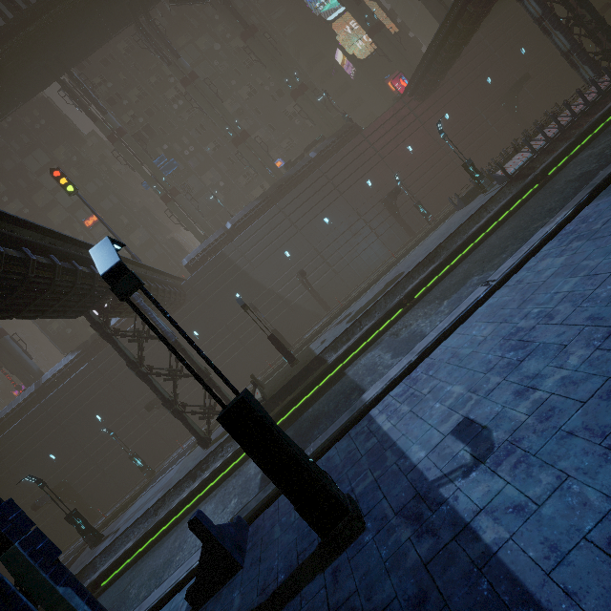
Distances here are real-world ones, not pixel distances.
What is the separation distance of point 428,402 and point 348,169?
31384 millimetres

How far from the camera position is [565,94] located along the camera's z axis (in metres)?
34.9

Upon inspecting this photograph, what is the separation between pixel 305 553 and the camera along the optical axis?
4.69 metres

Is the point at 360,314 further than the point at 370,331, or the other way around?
the point at 360,314

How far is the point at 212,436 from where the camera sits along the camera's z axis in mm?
19875

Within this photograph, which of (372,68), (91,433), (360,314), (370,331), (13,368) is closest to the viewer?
(370,331)

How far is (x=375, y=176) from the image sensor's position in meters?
32.8

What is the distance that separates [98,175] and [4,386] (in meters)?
55.4

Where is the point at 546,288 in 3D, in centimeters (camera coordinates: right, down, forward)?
(461, -32, 584)

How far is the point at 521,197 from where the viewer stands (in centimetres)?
1628

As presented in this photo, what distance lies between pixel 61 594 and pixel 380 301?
15579mm

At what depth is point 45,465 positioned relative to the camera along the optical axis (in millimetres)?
29297

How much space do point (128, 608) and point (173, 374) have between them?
9.71 m

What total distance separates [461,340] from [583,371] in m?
2.83

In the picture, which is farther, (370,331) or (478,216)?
(478,216)

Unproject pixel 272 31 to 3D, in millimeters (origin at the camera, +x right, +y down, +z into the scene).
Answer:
(-4707, -39222, 43656)

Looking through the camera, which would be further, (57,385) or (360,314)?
(57,385)

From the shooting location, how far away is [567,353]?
4.17 m

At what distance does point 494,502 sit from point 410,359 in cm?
548

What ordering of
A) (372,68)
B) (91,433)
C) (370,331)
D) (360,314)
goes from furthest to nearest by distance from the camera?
(372,68)
(91,433)
(360,314)
(370,331)

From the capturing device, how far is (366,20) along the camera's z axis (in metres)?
37.4

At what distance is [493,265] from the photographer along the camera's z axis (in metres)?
12.0

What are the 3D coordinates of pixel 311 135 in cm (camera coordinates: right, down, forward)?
(89, -2435, 4366)
